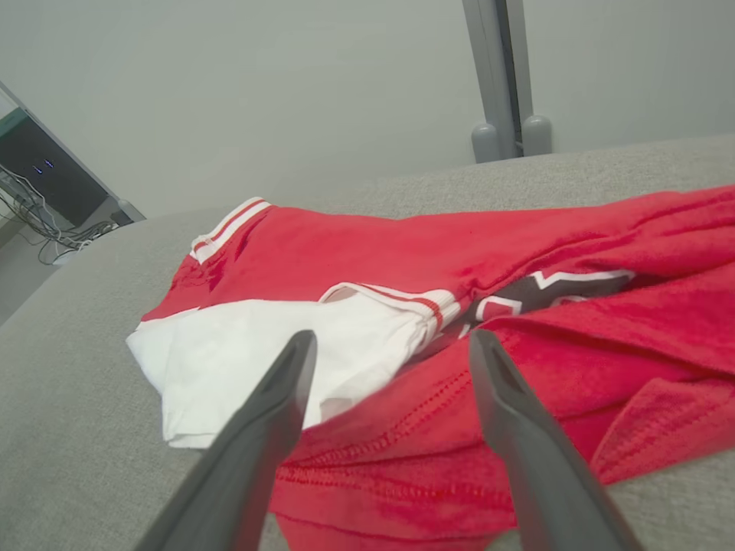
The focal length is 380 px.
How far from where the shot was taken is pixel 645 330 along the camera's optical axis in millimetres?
109

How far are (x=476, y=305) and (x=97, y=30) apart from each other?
0.82m

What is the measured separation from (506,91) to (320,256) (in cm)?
44.5

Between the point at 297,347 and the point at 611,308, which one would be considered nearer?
the point at 297,347

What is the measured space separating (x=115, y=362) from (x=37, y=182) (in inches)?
66.92

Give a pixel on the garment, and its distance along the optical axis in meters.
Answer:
[507,305], 0.137 meters

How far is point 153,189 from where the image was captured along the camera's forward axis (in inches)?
37.34

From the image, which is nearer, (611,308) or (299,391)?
(299,391)

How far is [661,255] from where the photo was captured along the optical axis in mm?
122

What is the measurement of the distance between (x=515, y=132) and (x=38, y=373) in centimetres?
63.0

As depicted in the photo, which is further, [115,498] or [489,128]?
[489,128]

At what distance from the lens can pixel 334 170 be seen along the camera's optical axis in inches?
28.44

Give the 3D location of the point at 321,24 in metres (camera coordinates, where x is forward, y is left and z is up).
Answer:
(0.538, 0.062, 0.339)

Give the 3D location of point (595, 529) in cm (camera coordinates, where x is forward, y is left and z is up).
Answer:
(5.2, -3.4, -3.8)

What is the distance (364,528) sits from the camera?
0.11 metres

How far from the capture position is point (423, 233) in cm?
21.8

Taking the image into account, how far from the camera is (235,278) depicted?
9.10 inches

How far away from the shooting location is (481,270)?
0.15 meters
